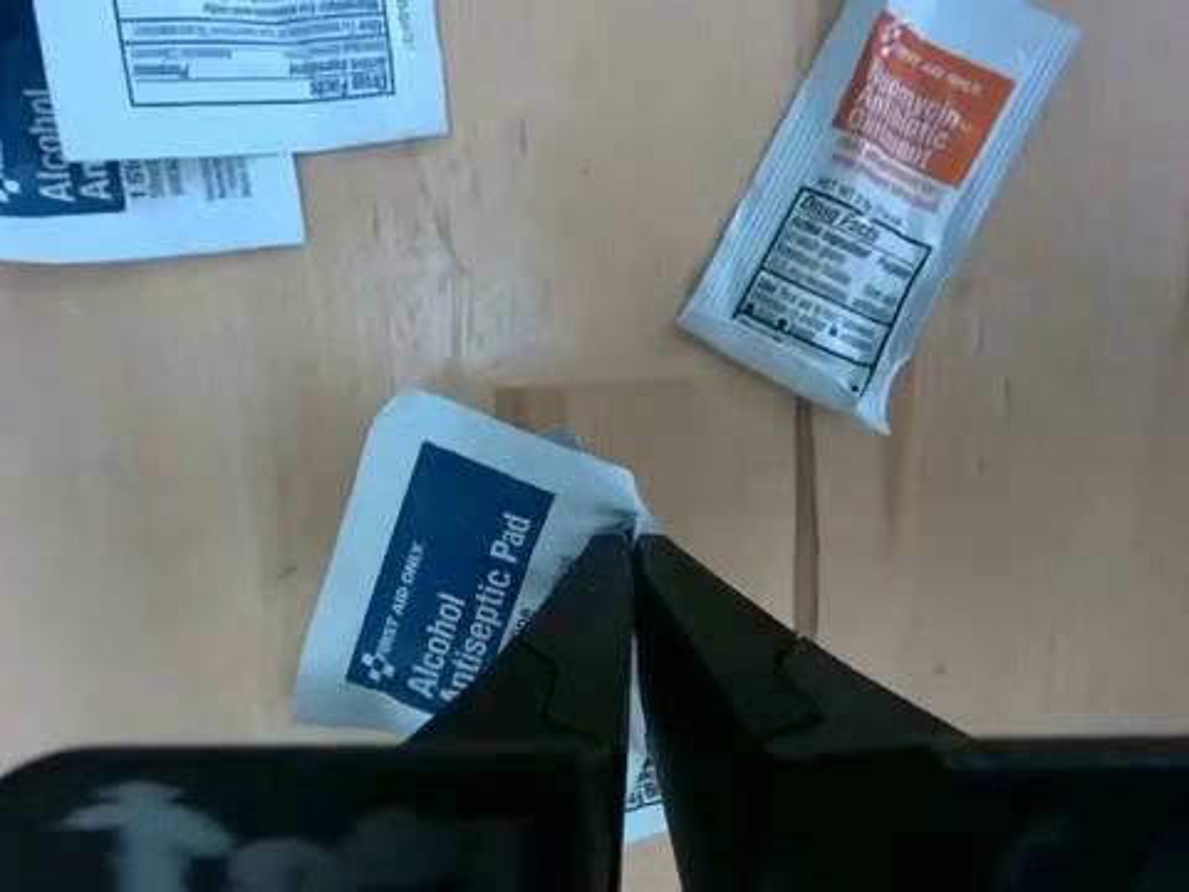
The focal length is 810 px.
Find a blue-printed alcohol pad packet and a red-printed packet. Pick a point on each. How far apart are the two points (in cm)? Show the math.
Blue-printed alcohol pad packet: pixel (432, 615), depth: about 12.7 cm
Red-printed packet: pixel (878, 199), depth: about 11.7 cm
Difference in the image plane: about 9.2 cm
Depth difference = 12.7 - 11.7 = 1.0 cm
Straight-line distance = sqrt(difference in the image plane^2 + depth difference^2) = sqrt(9.2^2 + 1.0^2) = 9.3 cm
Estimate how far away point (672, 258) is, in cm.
12.2
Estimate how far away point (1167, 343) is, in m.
0.12
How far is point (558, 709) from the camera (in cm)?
6.2
